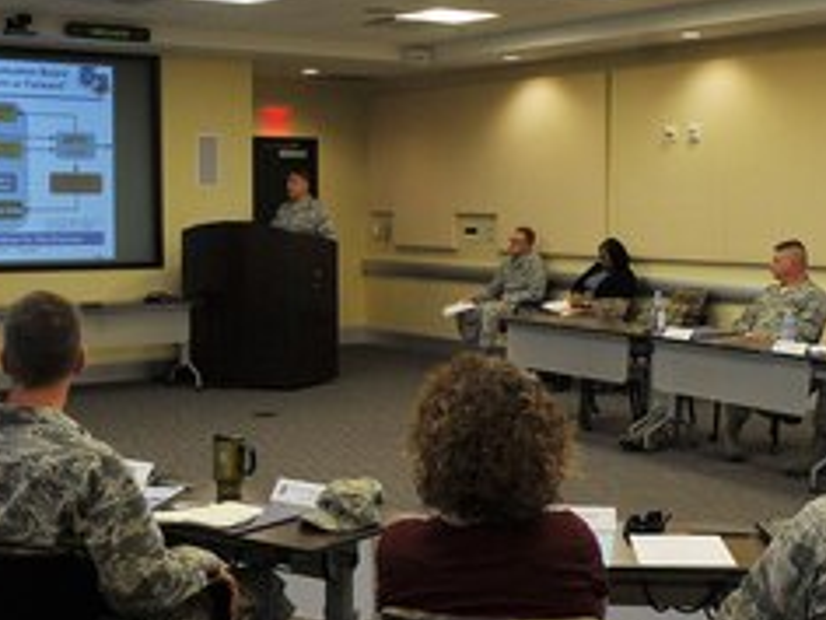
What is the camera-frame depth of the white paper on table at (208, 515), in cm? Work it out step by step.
Edge pixels: (154, 515), (262, 515)
Actual size across the view ≈ 26.5 cm
Size in the image = 262 - 154 = 108 px
Focal length ≈ 1330 px
Depth = focal length * actual size / size in the image = 1330 * 26.5 / 108 = 326.3 cm
